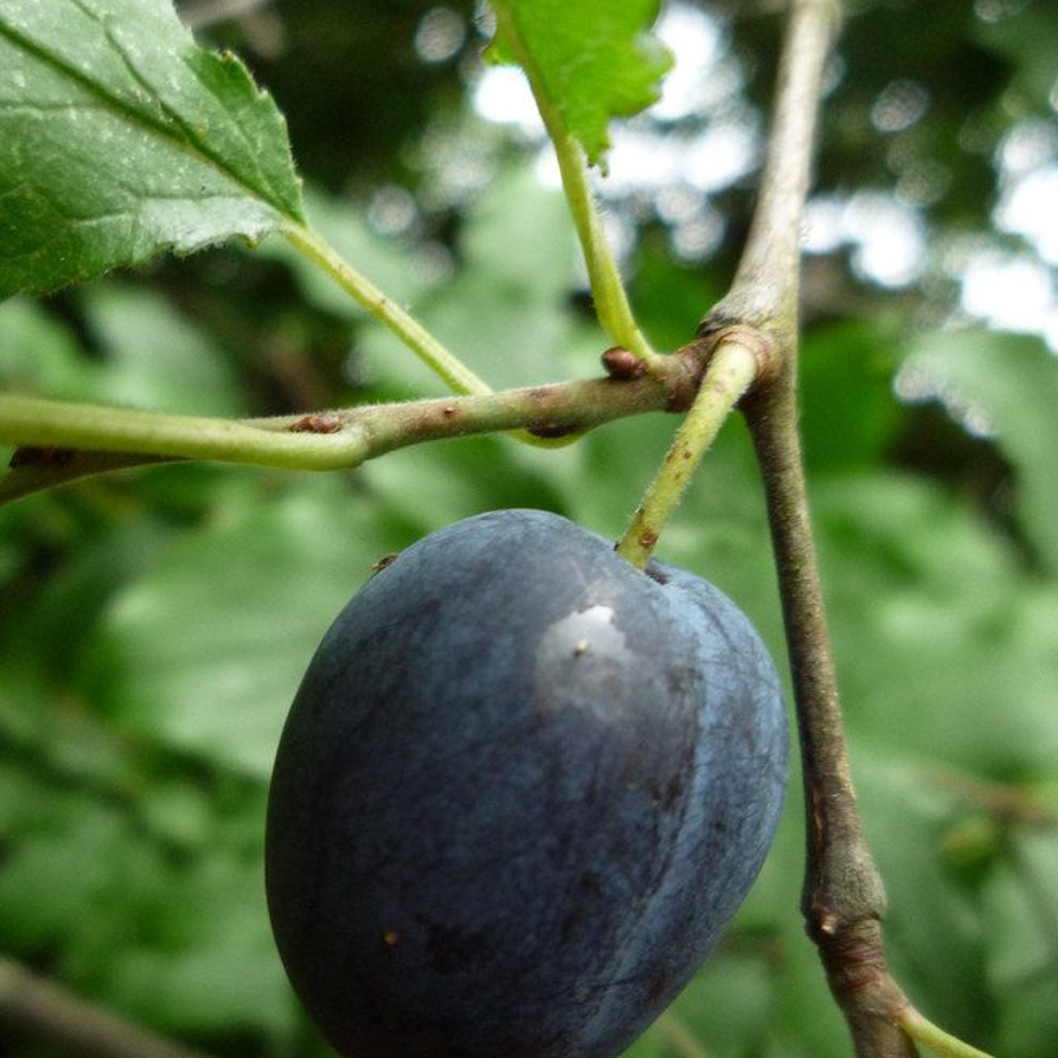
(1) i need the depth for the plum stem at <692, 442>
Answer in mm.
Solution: 113 millimeters.
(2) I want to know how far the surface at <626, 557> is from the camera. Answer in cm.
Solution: 11.6 centimeters from the camera.
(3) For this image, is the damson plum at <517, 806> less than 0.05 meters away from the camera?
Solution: no
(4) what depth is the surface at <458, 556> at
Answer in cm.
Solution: That's 11.4 centimeters.
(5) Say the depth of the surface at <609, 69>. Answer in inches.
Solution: The depth is 4.5 inches.
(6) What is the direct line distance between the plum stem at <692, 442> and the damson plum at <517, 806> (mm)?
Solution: Around 21 millimeters, point to point.
